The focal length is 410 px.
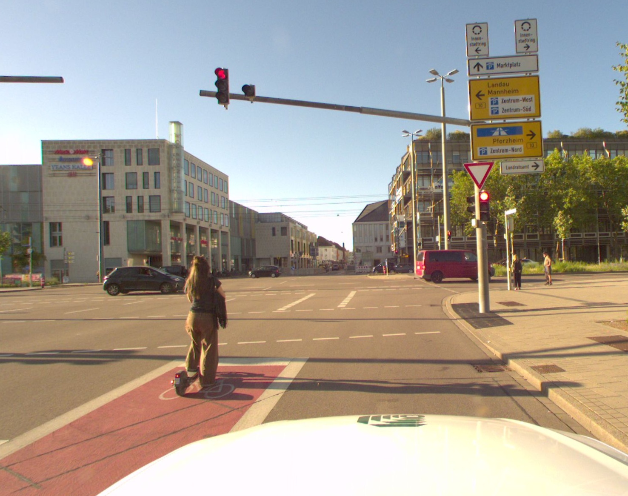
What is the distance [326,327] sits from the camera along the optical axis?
31.1 feet

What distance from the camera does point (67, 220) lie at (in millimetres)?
68008

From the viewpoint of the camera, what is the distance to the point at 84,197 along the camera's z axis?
67938 millimetres

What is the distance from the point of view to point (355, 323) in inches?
382

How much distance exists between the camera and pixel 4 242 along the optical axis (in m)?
46.4

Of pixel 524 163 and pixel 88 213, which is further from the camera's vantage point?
pixel 88 213

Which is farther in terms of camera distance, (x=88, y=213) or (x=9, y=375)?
(x=88, y=213)

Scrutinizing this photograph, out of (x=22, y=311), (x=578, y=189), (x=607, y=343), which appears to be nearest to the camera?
(x=607, y=343)

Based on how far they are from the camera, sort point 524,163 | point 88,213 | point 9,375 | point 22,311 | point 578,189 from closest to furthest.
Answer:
point 9,375
point 524,163
point 22,311
point 578,189
point 88,213

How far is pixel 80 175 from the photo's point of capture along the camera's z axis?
224ft

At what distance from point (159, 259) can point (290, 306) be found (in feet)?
235

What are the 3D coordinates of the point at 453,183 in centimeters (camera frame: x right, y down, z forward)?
(2263, -1013, 6295)

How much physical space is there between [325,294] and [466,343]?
1244 centimetres

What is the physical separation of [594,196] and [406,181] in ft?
98.6

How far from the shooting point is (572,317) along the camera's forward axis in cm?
837

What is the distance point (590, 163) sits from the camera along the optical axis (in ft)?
162

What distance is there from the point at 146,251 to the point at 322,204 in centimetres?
4001

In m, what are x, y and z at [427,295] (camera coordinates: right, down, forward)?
(4.80, 1.93, 16.43)

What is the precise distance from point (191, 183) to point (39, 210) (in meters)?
21.0

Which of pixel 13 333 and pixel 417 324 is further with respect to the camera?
pixel 13 333

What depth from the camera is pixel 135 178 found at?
2653 inches

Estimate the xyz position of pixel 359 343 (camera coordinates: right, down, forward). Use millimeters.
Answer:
(911, 1755, 7596)

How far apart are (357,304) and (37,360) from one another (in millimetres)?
8802
